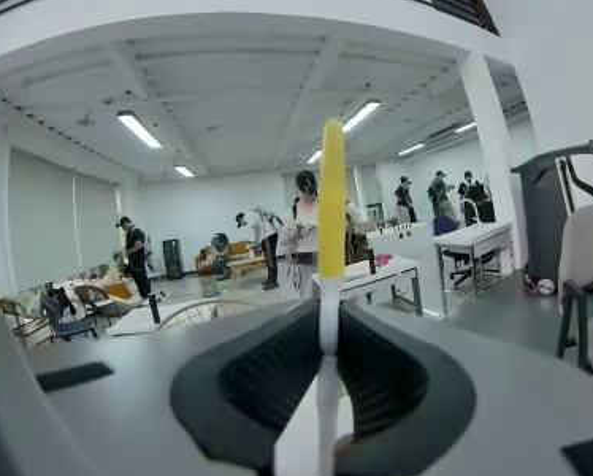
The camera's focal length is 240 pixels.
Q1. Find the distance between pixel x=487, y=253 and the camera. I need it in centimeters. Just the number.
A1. 176.6

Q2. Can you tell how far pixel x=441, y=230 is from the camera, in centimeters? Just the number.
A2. 314.1

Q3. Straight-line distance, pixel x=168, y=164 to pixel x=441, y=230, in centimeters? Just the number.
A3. 582.8

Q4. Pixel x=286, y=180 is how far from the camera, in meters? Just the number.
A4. 5.936

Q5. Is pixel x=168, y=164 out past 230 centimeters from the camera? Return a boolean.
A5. true

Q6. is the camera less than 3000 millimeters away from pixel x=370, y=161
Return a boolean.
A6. false

